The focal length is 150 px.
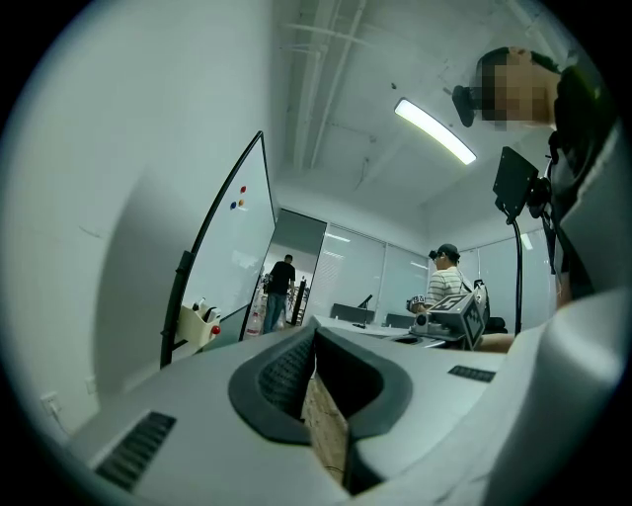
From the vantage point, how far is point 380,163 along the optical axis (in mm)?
2033

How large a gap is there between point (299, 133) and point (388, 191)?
2.013 metres

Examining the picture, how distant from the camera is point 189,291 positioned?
1.176ft

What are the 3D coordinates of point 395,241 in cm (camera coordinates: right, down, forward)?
(148.0, -19.3, 259.6)

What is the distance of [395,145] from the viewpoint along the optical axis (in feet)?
5.473

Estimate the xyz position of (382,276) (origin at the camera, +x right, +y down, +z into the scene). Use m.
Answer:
(1.152, 0.423, 2.448)

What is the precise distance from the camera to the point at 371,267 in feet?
8.008

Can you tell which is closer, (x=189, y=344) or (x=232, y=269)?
(x=189, y=344)

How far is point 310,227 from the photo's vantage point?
255.5 centimetres

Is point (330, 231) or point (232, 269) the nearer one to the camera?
point (232, 269)

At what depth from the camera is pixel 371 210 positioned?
262.8 cm

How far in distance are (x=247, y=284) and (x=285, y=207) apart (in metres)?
1.677

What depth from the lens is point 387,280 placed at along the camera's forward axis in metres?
2.454

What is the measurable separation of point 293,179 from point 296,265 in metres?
1.532

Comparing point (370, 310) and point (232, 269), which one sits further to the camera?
point (370, 310)

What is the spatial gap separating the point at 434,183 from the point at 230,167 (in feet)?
10.332

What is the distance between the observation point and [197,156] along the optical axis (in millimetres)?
649

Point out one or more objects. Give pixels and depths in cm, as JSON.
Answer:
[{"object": "whiteboard", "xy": [237, 247], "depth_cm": 67.0}]
